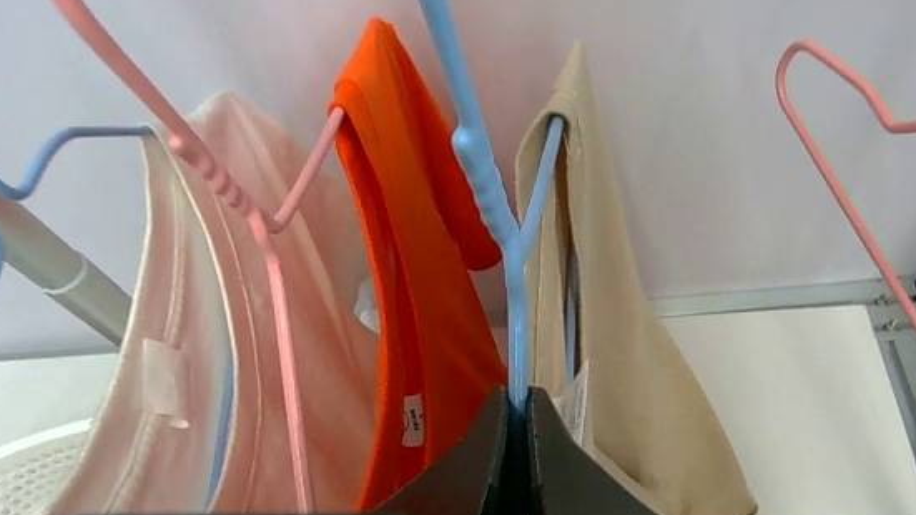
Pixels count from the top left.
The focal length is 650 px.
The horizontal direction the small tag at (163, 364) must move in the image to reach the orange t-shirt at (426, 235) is right.
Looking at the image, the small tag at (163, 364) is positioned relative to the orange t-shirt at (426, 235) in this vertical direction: down.
